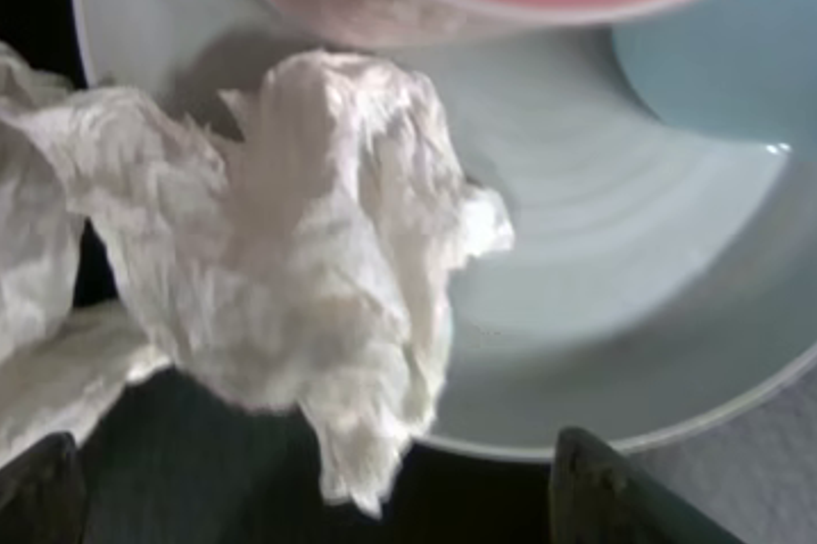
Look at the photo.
To bring the jaws onto the white tissue at (287,237) vertically in the wrist view, the gripper should travel 0.8 inches up.
Projected onto the approach axis, the distance from the fingertips to the pale grey plate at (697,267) comes to 3.0 inches.
Compared with the fingertips, the white tissue at (287,237) sits off to the side by 0.2 inches left.
The sideways correction needed to align the end effector with the pale grey plate is 3.4 inches right.
